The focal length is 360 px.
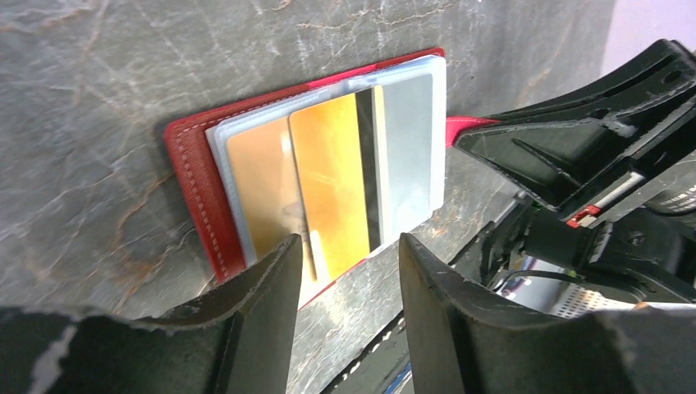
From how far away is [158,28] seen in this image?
0.102 meters

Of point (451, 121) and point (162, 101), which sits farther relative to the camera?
point (451, 121)

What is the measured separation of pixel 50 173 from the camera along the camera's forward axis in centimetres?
9.3

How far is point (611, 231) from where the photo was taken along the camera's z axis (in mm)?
336

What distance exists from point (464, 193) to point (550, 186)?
2.63 inches

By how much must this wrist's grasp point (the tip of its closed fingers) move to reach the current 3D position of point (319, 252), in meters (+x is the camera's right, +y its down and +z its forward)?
(-0.014, 0.007, 0.016)

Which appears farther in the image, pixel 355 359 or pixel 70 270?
pixel 355 359

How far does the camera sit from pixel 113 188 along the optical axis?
0.343 feet

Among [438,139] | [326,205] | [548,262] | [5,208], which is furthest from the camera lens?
[548,262]

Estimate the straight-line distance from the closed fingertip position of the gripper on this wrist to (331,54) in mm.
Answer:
80

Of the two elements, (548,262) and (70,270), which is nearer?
(70,270)

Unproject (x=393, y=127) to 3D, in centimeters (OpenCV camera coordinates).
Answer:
(2.0, -3.5, 17.8)

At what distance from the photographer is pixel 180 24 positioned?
0.105 meters

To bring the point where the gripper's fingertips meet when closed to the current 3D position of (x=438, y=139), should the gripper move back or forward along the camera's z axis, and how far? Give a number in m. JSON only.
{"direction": "forward", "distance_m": 0.060}

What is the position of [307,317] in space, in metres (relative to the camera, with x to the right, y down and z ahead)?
(-0.024, 0.062, 0.186)

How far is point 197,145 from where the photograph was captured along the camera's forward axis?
0.117m

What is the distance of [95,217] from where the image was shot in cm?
10.3

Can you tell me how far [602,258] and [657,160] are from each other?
6.76 inches

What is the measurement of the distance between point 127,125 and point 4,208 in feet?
0.116

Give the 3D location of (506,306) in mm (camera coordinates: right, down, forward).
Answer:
(33, 24, 77)

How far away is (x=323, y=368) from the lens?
21.0 cm

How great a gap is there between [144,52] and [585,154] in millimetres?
231

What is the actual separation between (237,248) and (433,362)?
0.087 metres

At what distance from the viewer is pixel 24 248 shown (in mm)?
93

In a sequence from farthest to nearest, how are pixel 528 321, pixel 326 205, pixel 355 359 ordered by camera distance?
1. pixel 355 359
2. pixel 326 205
3. pixel 528 321

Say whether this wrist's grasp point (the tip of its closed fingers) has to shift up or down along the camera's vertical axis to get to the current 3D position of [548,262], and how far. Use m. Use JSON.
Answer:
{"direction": "down", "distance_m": 0.051}
